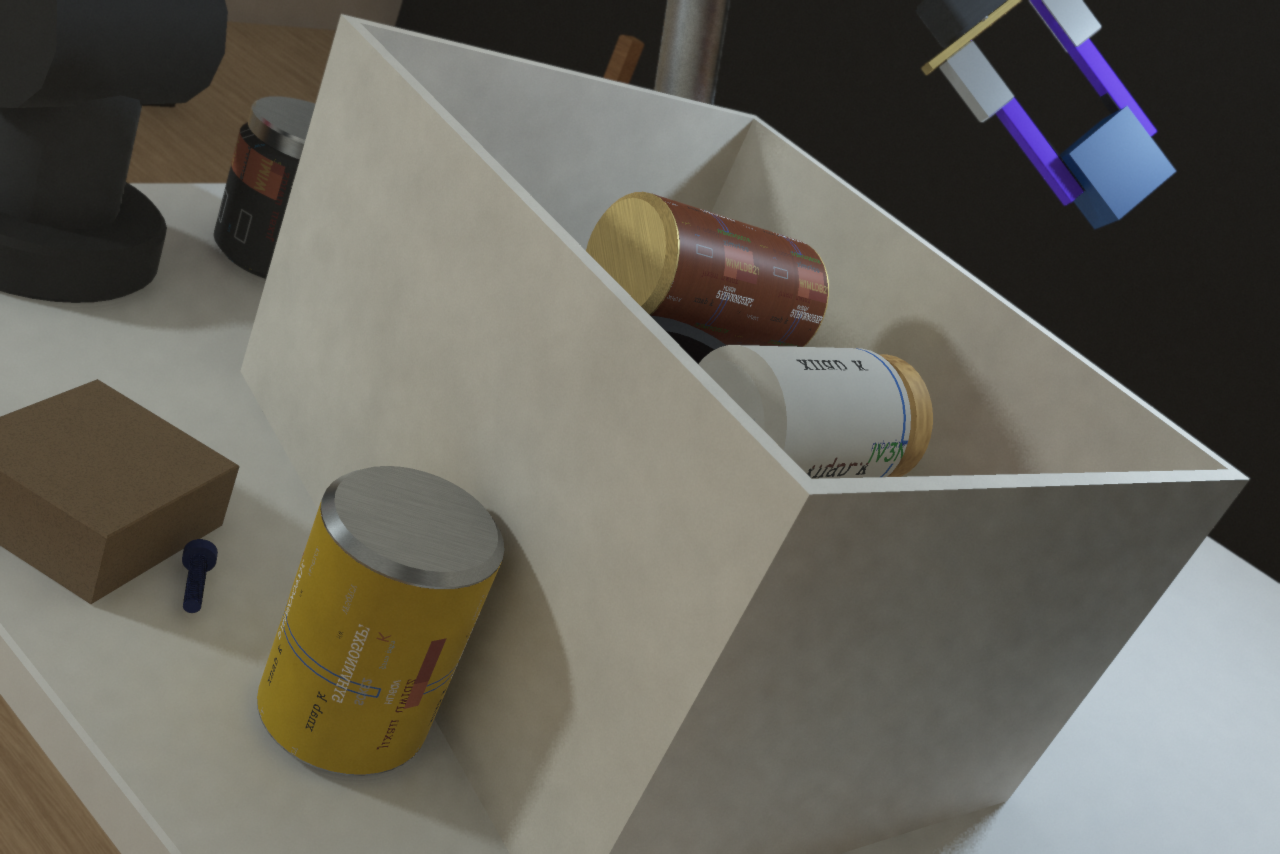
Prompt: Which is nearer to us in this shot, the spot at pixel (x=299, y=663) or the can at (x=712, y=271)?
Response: The spot at pixel (x=299, y=663).

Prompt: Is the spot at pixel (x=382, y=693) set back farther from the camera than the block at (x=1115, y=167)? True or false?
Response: False.

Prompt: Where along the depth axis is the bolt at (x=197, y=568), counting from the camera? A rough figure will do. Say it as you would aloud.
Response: Five hundred fifty-four millimetres.

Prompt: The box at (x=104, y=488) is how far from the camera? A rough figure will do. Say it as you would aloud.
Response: Five hundred thirty-three millimetres.

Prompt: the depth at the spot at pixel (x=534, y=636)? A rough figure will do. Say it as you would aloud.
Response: Four hundred ninety millimetres.

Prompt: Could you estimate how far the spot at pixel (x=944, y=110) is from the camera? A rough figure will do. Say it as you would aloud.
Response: Three thousand four hundred sixty-five millimetres.

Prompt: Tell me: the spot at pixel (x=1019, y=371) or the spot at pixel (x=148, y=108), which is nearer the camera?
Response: The spot at pixel (x=1019, y=371).

